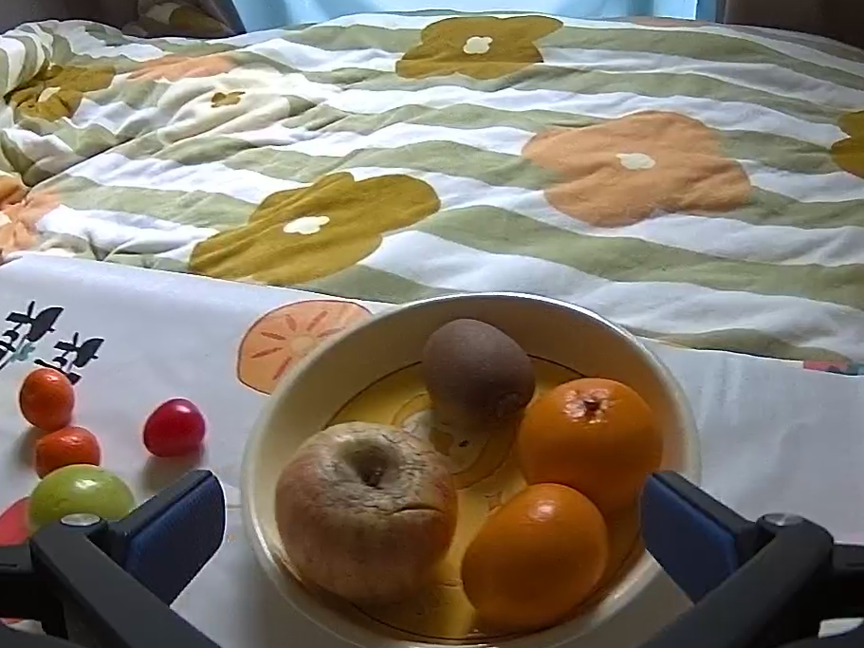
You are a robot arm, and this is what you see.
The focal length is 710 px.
Tell me how wide the wrinkled apple is. Measure in cm. Answer in a sentence.
The physical width of the wrinkled apple comes out to 6.9 cm.
For the wrinkled apple and the bowl, which is farther from the camera? Answer in a sentence.
From the camera's viewpoint, the farther of the wrinkled apple and the bowl is the bowl.
